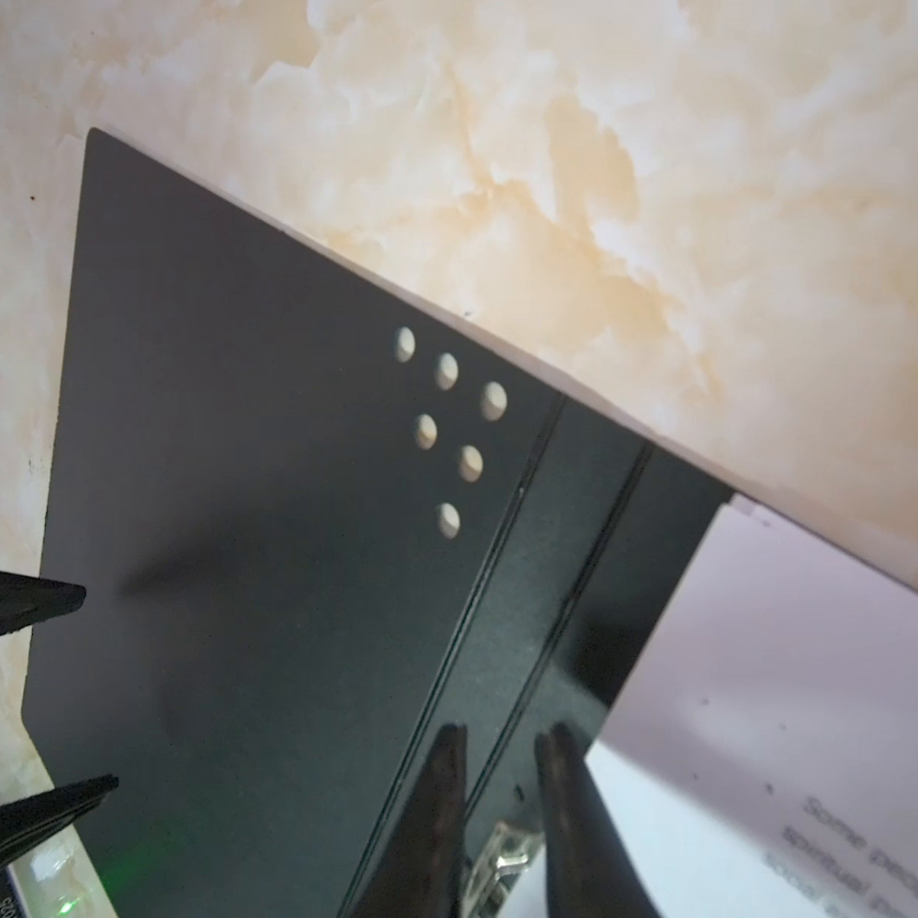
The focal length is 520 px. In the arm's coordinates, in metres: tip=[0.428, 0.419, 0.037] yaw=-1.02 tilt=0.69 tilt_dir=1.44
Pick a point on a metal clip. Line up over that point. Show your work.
Metal clip: pixel (506, 854)
Where the gripper would land: (545, 700)
Error right in the picture: about -0.010 m
Error up in the picture: about -0.037 m
Picture right, in the arm's axes = (cos(yaw), sin(yaw)) = (cos(-1.02), sin(-1.02)) = (0.523, -0.852)
Picture up, in the arm's axes = (-sin(yaw), cos(yaw)) = (0.852, 0.523)
Move = error right * picture right + error up * picture up = -0.010 * (0.523, -0.852) + (-0.037) * (0.852, 0.523) = (-0.037, -0.011) m
Target = tip + move = (0.428, 0.419) + (-0.037, -0.011) = (0.391, 0.408) m
Length of the move = sqrt((-0.037)^2 + (-0.011)^2) = 0.039 m
Lined up before moving (within 0.02 m)? 0.039 >= 0.02, so no
